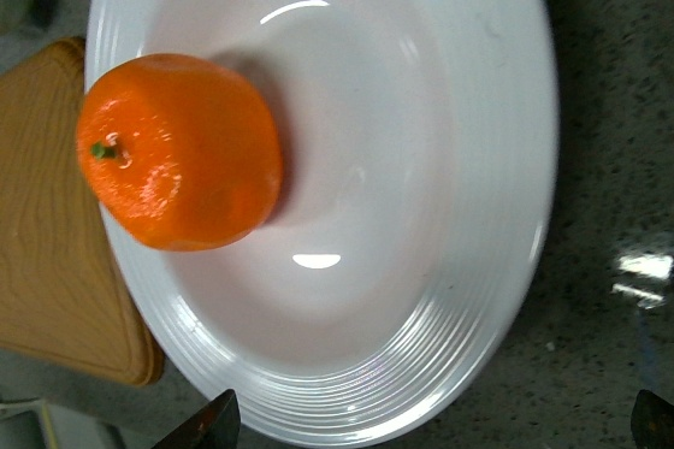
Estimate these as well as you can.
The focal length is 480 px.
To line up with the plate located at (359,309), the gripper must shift left.
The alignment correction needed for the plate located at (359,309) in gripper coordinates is 18 mm left and 29 mm down.
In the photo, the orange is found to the left of the gripper.
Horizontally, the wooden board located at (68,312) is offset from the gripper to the left.
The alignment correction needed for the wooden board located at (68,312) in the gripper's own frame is 234 mm left and 110 mm down.
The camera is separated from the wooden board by 337 mm.
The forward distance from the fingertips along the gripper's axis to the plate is 82 mm.
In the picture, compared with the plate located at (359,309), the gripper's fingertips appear lower.
